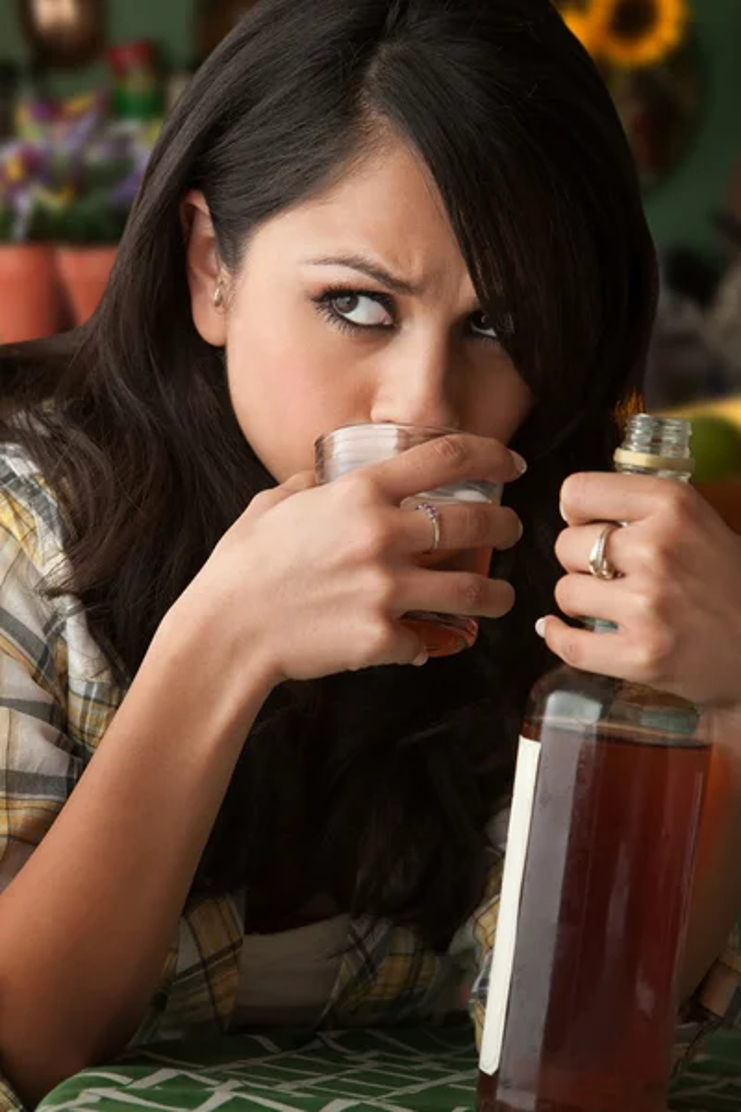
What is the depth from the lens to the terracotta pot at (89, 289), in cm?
285.4
